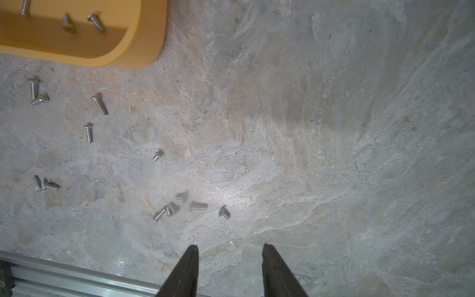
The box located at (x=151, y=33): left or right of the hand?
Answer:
left
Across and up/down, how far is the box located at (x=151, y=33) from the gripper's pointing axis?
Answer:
left by 0.073 meters, up by 0.114 meters
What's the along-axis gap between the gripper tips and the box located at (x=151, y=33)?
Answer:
0.120 meters
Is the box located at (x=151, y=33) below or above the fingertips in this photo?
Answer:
above
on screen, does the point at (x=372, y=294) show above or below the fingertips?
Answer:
below
